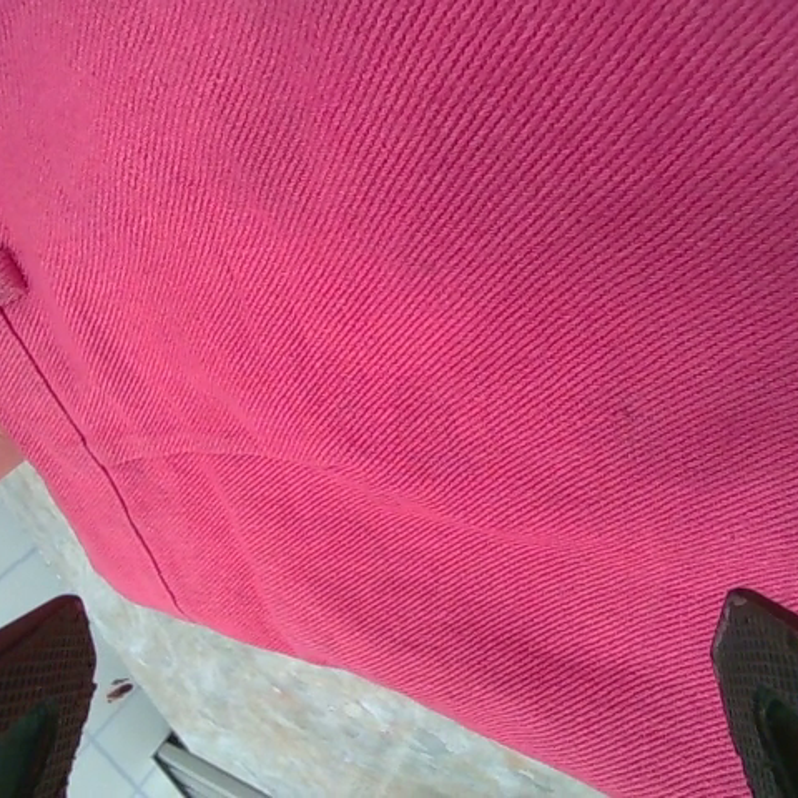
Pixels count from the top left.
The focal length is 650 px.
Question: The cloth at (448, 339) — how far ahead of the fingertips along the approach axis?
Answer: ~42 mm.

